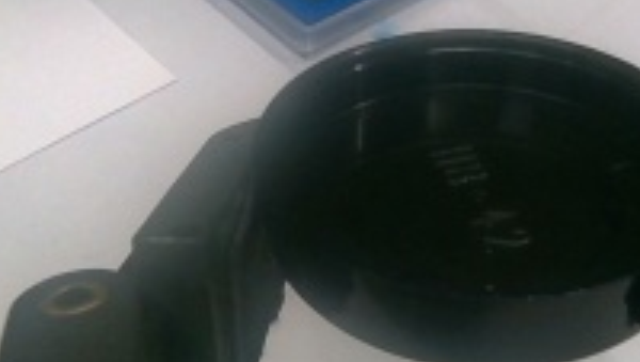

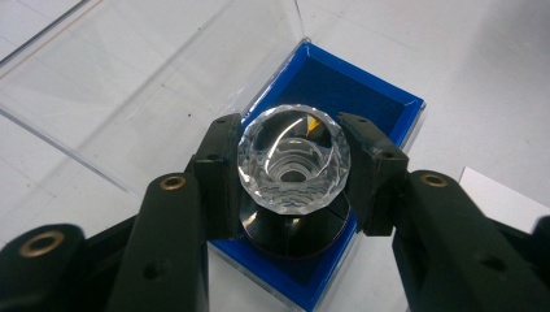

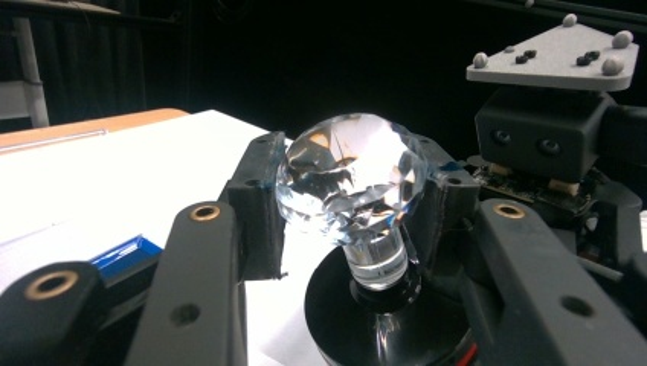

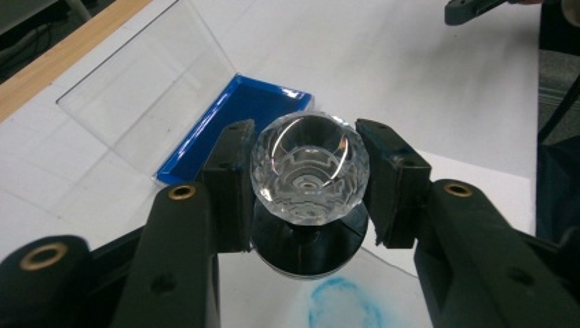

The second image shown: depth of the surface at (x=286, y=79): 6.7 inches
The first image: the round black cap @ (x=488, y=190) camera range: 4.1 inches
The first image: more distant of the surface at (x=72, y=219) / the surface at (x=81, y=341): The surface at (x=72, y=219)
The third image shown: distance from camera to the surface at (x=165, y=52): 49.9 inches
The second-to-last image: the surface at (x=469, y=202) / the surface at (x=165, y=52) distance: 57.0 inches
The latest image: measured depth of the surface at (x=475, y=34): 13.2 inches
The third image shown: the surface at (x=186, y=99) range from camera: 50.4 inches
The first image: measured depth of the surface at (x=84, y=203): 7.7 inches
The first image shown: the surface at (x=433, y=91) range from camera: 4.9 inches
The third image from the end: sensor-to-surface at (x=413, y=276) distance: 2.7 inches
